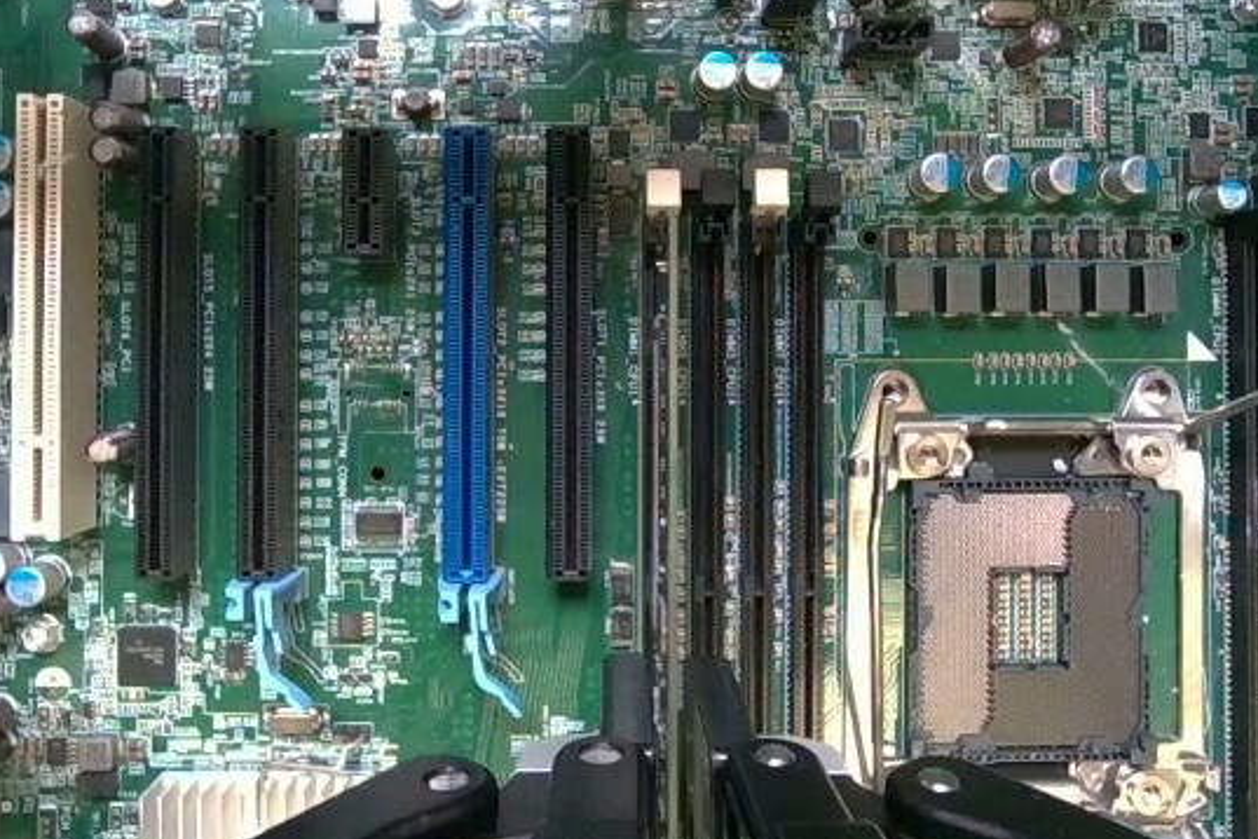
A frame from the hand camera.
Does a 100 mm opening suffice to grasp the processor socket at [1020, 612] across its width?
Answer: yes
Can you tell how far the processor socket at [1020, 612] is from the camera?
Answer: 192 mm
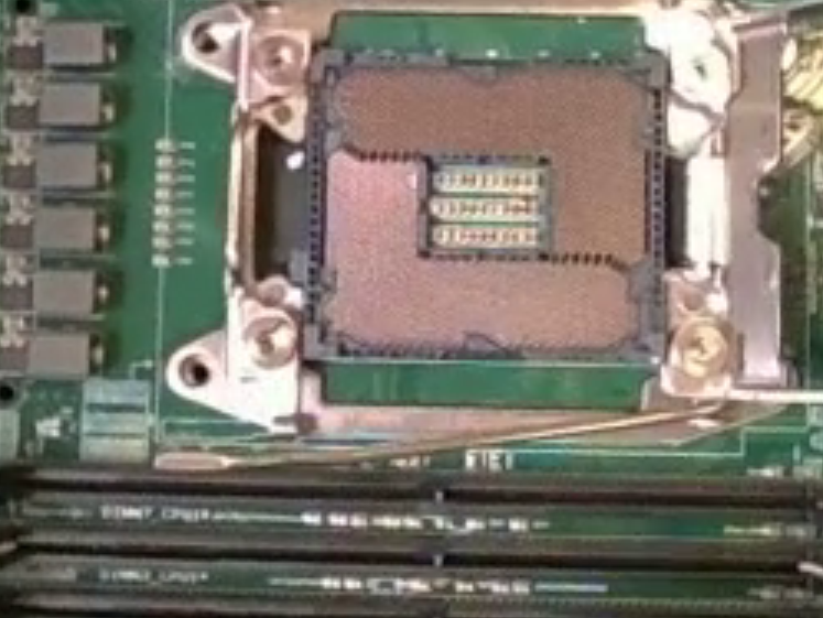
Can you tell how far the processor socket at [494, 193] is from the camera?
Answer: 218 mm
